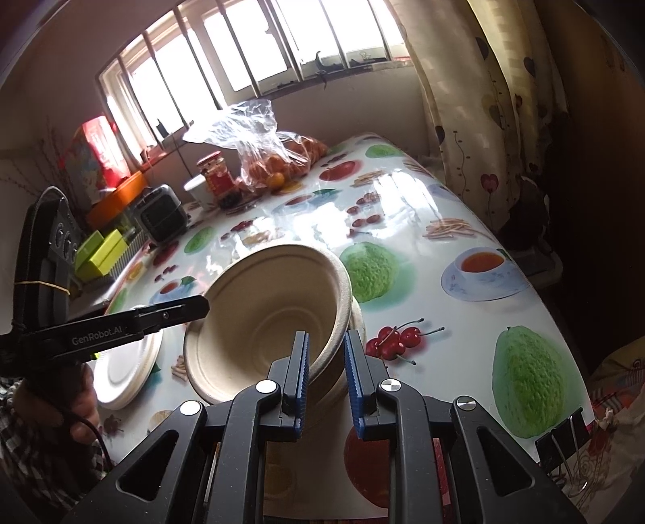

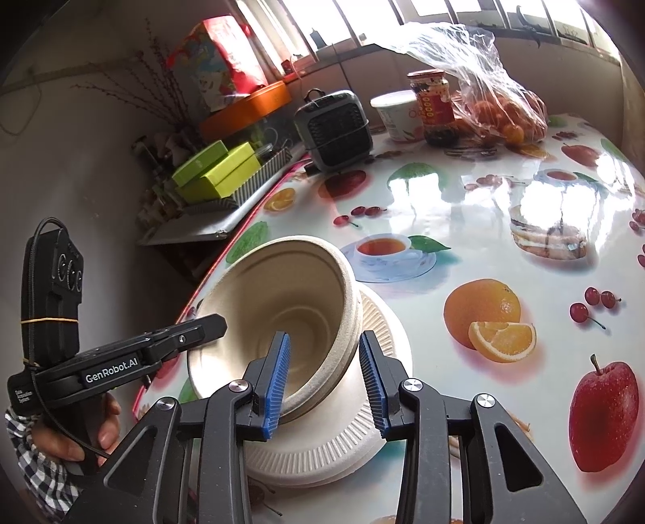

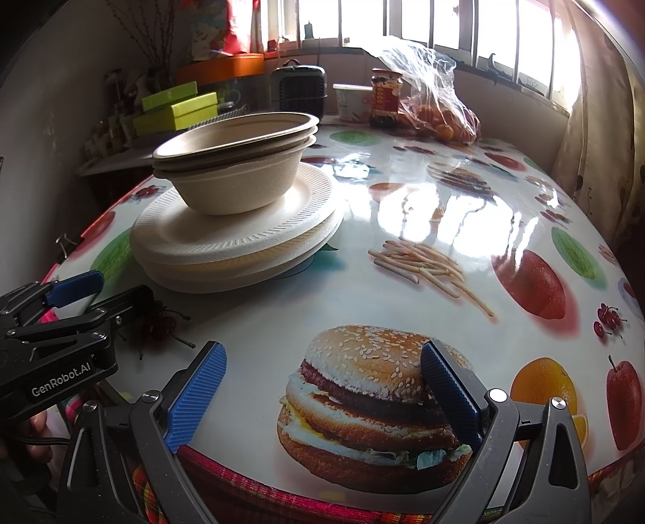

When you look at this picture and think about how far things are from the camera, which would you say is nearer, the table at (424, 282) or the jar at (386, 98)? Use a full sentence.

The table at (424, 282) and the jar at (386, 98) differ in depth, and the closer of them is the table.

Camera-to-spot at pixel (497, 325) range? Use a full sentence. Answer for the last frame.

Looking through the camera, the spot at pixel (497, 325) is about 12.3 cm away.

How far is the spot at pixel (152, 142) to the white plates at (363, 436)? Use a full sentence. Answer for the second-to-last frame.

The distance separating the spot at pixel (152, 142) and the white plates at (363, 436) is roughly 122.6 cm.

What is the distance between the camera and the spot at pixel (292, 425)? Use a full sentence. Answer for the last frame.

The range from the camera to the spot at pixel (292, 425) is 9.2 cm.

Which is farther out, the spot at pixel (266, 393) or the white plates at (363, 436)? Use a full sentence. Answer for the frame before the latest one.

Of the spot at pixel (266, 393) and the white plates at (363, 436), the one farther from the camera is the white plates at (363, 436).

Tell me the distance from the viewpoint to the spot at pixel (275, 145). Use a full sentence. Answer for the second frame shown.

The z-distance from the camera to the spot at pixel (275, 145) is 64.0 cm.

